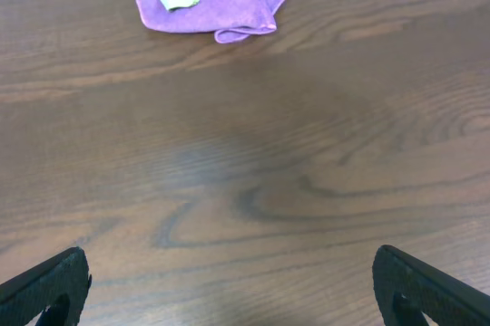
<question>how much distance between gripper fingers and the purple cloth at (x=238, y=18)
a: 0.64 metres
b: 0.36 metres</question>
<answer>b</answer>
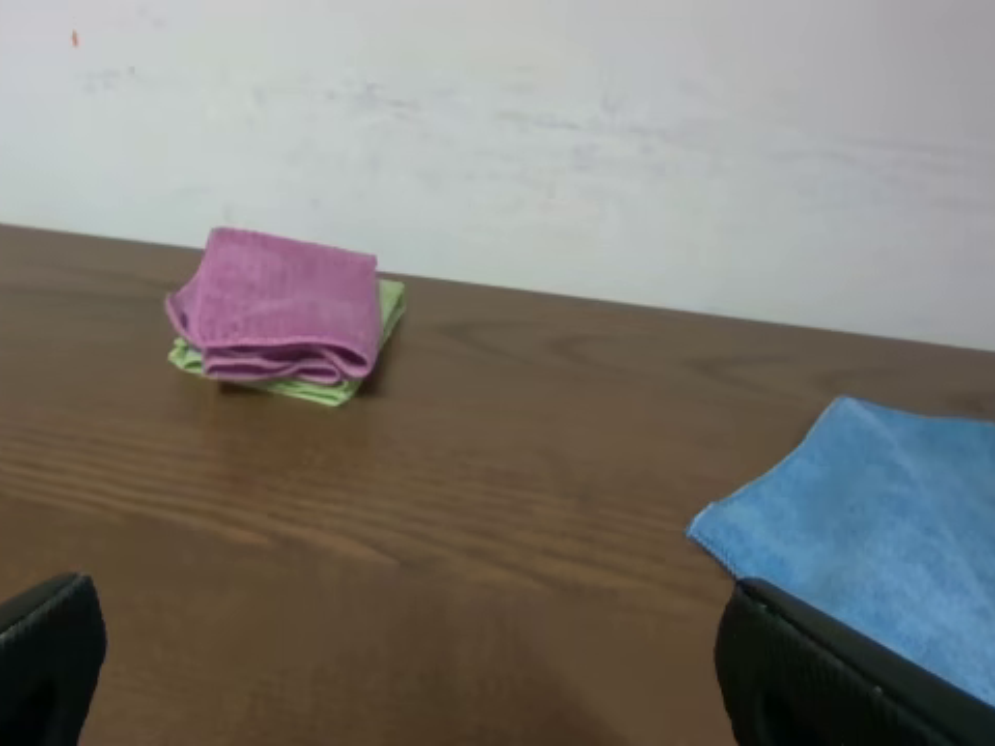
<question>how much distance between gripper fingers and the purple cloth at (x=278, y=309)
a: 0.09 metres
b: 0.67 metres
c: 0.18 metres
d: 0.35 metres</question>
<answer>d</answer>
